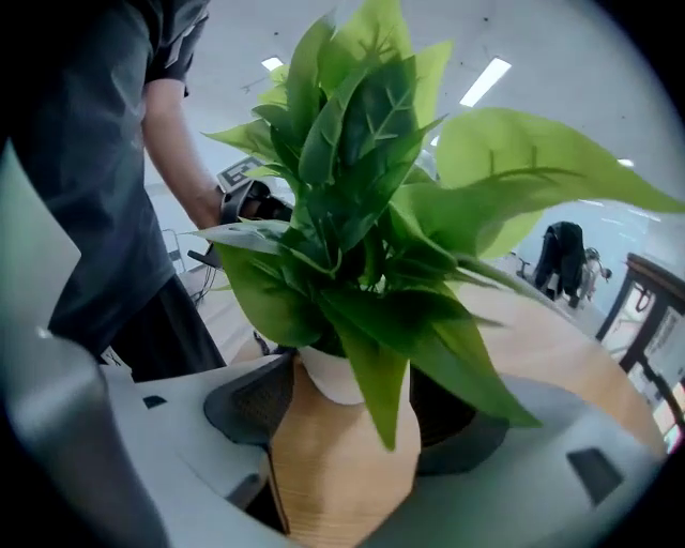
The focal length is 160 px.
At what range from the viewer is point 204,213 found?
16.0cm

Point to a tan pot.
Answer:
[333, 379]
